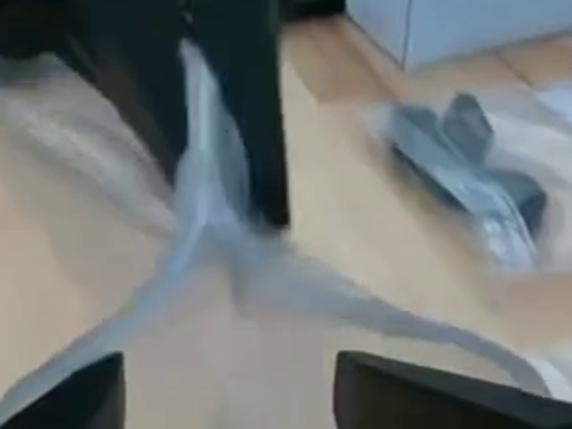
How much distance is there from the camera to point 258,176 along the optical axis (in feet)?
0.212

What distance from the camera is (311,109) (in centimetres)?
42.8

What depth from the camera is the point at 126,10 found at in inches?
2.74

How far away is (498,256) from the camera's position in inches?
12.25

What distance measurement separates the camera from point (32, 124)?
427 millimetres

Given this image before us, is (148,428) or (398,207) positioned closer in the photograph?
(148,428)

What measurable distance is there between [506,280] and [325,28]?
0.284 metres

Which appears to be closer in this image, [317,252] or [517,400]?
[517,400]

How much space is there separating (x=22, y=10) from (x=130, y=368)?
0.189 m

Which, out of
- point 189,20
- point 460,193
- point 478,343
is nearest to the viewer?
point 189,20

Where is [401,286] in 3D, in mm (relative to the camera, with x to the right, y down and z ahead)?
(52, 34, 305)

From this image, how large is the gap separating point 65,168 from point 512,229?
0.253 m

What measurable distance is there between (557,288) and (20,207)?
281 mm

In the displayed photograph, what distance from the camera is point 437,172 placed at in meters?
0.342

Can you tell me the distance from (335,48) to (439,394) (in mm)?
438

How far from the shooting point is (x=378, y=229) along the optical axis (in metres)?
0.336

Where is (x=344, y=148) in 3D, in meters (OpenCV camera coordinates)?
(0.033, -0.038, 0.393)

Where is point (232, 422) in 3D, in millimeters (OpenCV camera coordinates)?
(-21, 82, 247)

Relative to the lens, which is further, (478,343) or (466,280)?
(466,280)

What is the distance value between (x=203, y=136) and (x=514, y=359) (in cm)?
24.0

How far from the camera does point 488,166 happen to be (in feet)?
1.165

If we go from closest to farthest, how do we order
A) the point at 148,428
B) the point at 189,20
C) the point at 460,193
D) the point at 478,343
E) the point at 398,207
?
the point at 189,20, the point at 148,428, the point at 478,343, the point at 460,193, the point at 398,207

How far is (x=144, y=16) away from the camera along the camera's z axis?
6.9 centimetres
